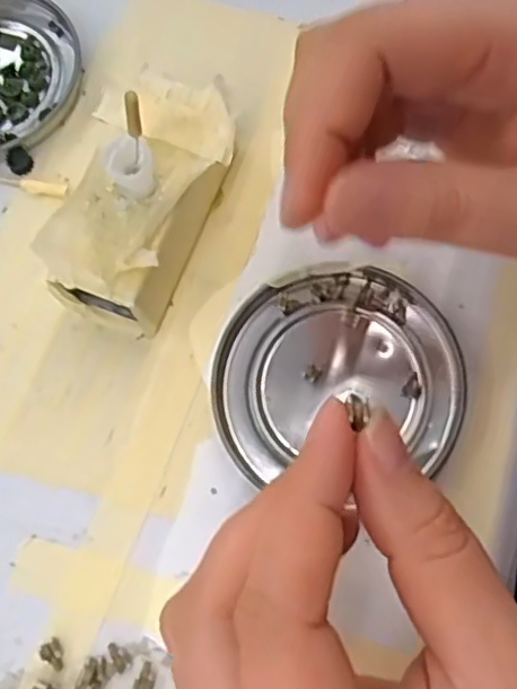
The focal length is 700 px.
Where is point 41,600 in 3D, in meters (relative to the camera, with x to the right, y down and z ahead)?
(-0.065, 0.075, 0.232)

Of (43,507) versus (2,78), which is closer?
(43,507)

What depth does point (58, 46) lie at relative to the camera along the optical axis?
27.7 centimetres

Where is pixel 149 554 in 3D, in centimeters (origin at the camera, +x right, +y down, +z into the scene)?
(-3.3, 6.3, 23.1)

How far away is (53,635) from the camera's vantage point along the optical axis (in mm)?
228

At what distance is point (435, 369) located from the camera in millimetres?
231

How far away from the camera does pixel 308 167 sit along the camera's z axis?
0.145 metres

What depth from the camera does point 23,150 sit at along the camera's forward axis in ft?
0.867

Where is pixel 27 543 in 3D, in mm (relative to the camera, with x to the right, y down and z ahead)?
(-70, 60, 235)

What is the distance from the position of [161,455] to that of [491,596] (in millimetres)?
119

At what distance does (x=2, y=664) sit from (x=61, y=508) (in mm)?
44

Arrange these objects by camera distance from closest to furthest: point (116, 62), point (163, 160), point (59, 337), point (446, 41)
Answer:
point (446, 41), point (163, 160), point (59, 337), point (116, 62)

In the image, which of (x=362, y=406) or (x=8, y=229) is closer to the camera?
(x=362, y=406)

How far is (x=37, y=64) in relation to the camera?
276 mm

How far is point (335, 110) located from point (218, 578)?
0.330 ft

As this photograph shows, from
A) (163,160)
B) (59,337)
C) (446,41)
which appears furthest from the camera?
(59,337)

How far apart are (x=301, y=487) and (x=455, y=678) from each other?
0.048m

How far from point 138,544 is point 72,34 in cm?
19.6

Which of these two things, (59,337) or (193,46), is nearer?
(59,337)

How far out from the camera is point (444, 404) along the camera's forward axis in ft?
0.753

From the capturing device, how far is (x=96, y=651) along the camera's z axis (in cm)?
22.6

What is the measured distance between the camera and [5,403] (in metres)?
0.246
